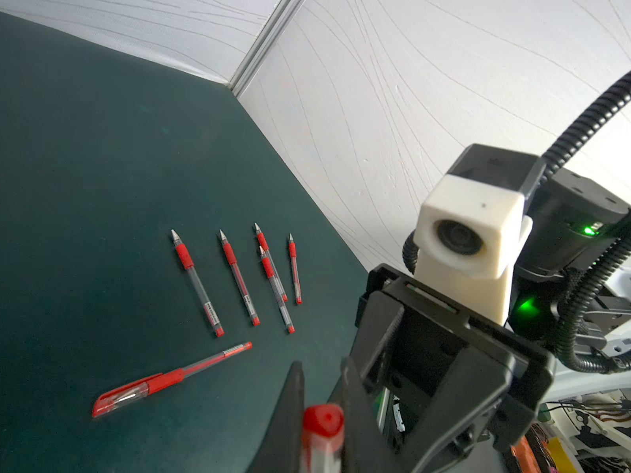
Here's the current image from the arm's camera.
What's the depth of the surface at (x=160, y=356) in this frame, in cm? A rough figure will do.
around 25cm
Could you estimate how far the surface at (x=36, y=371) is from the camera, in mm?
around 192mm
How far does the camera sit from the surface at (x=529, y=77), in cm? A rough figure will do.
around 49cm
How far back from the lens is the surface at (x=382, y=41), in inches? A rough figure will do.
around 23in
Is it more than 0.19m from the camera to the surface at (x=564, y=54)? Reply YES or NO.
YES
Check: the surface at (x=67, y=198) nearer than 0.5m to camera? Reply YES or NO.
YES
